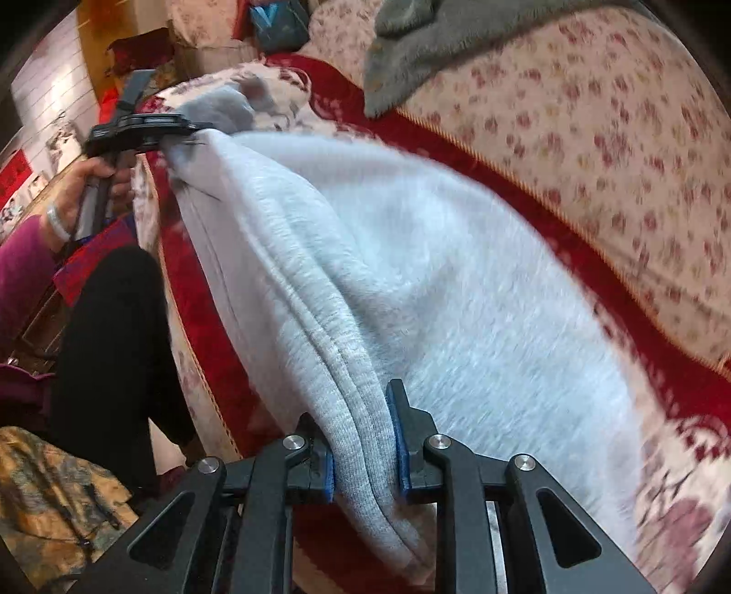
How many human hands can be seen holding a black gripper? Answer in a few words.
One hand
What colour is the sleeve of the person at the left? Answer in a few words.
Purple or magenta
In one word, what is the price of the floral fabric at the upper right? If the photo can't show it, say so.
Unknown
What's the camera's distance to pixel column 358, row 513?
7.1 cm
